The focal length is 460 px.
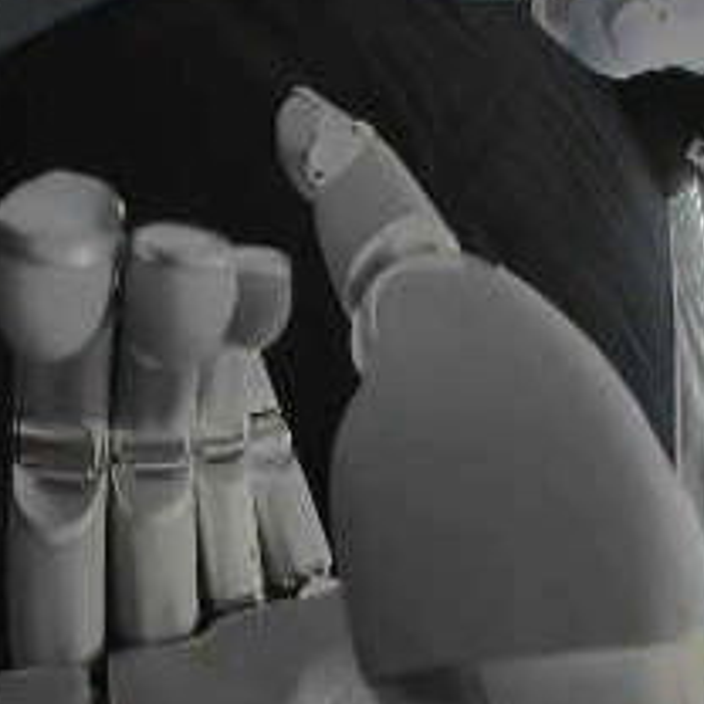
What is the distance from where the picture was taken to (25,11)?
17.5cm

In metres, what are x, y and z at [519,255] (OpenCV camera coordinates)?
(0.456, -0.207, 1.181)

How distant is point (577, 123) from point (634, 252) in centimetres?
53.3

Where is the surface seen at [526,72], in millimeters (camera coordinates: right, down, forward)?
(662, -835, 1522)

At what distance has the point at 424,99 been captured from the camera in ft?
3.551

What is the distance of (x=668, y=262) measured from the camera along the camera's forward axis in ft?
7.185

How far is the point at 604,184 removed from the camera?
69.40 inches

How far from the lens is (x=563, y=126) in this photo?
5.326 feet

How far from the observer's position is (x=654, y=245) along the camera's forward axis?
208.0 centimetres

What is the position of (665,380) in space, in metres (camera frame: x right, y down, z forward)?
(1.356, 0.111, 1.715)

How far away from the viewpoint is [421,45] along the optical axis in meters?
1.133

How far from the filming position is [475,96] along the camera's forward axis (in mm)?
1240

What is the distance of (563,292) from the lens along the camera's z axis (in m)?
1.290
